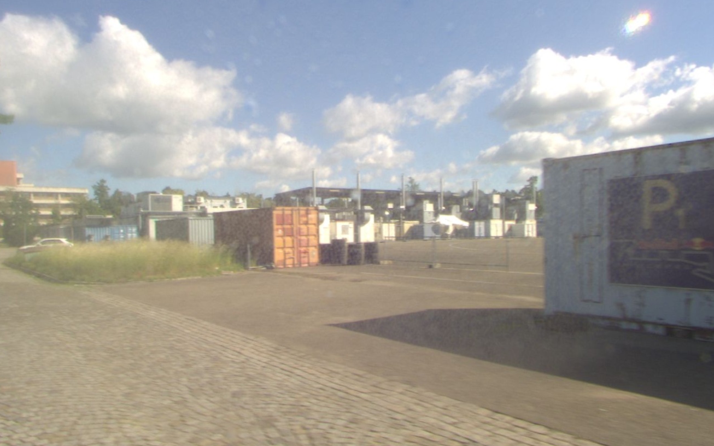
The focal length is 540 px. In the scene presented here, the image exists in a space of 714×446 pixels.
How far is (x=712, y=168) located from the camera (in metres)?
7.33

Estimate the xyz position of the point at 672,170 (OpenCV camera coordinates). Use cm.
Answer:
(427, -67, 774)

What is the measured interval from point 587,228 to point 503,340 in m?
2.35

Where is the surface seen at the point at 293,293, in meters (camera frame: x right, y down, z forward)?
(-1.56, 1.67, 12.97)

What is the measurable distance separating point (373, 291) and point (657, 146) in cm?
718

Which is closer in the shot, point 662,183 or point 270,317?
point 662,183

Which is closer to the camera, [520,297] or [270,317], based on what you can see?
[270,317]

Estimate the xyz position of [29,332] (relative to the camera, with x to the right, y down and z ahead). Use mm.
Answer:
(-5119, 1637, 7935)

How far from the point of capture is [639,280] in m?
7.98

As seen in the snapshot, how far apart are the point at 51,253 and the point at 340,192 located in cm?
5184

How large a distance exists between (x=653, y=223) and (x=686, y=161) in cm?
88

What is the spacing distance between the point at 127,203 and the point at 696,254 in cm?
5924

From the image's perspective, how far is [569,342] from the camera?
23.9 feet

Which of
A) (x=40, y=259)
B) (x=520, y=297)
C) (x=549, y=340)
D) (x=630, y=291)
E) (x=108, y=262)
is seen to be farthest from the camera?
(x=40, y=259)

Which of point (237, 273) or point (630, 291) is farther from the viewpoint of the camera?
point (237, 273)

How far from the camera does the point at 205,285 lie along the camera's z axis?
15.7 metres

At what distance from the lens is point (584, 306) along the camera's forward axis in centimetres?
866

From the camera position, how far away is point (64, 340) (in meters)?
7.35

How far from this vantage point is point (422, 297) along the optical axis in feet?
40.3

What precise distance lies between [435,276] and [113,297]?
947cm

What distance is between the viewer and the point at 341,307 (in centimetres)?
1079

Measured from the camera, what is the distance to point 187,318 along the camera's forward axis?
9.67 m

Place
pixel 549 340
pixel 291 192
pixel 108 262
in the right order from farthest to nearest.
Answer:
pixel 291 192
pixel 108 262
pixel 549 340
